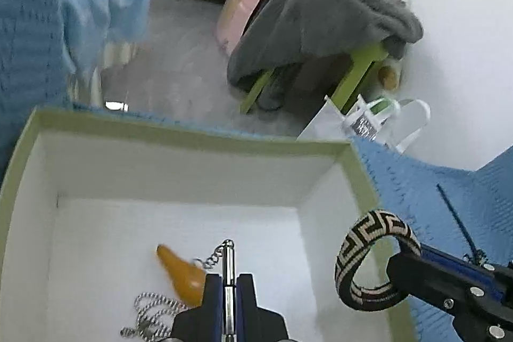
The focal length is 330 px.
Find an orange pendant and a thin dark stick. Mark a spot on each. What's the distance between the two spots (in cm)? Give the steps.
Orange pendant: pixel (180, 271), depth ~ 24.6 cm
Thin dark stick: pixel (457, 221), depth ~ 44.6 cm
Offset in the image plane ~ 41.9 cm
Depth offset = 44.6 - 24.6 = 20.0 cm
Distance = sqrt(offset in the image plane**2 + depth offset**2) = sqrt(41.9**2 + 20.0**2) = 46.4 cm
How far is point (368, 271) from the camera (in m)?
0.218
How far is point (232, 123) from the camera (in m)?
0.983
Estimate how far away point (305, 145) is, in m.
0.232
